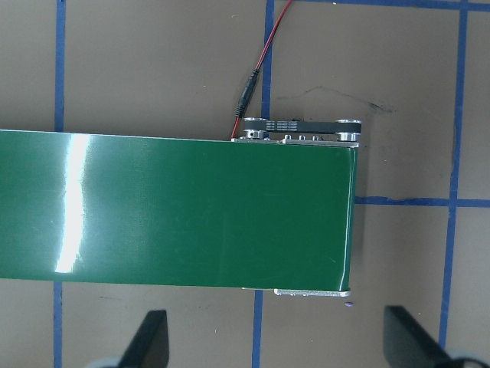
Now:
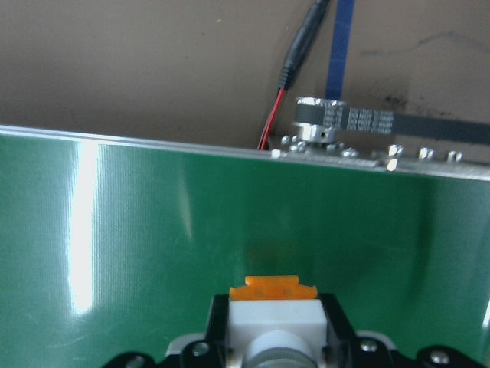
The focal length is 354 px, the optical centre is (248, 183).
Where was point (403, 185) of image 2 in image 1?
[291, 151]
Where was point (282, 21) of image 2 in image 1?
[236, 85]
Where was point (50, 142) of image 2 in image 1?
[131, 140]
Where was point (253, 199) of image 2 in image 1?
[224, 162]
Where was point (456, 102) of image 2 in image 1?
[329, 120]
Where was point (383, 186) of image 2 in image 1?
[282, 152]
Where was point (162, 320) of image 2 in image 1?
[182, 227]
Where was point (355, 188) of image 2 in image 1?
[270, 154]
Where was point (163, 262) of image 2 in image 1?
[182, 196]
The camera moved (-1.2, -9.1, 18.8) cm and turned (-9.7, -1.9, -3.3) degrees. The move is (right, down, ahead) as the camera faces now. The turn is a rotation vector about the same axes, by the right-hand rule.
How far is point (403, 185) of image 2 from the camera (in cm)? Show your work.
Match in image 1: (291, 151)
Lens distortion: small
With the camera's turn undone = (291, 151) rotated by (9.7, 1.9, 3.3) degrees = (308, 92)
Parallax in x = 308 - 403 = -95 px
Pixels from centre = 308 - 248 = 60 px
Depth = (focal length * move right - pixels from centre * move ahead) / parallax = (354 * (-1.2) - 60 * 18.8) / (-95) = (-424.8 - 1128) / (-95) = -1552.8 / (-95) = 16.3 cm
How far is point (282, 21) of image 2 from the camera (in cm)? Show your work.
Match in image 1: (236, 85)
Lens distortion: small
With the camera's turn undone = (236, 85) rotated by (9.7, 1.9, 3.3) degrees = (255, 16)
Parallax in x = 255 - 282 = -27 px
Pixels from centre = 255 - 248 = 7 px
Depth = (focal length * move right - pixels from centre * move ahead) / parallax = (354 * (-1.2) - 7 * 18.8) / (-27) = (-424.8 - 131.6) / (-27) = -556.4 / (-27) = 20.6 cm
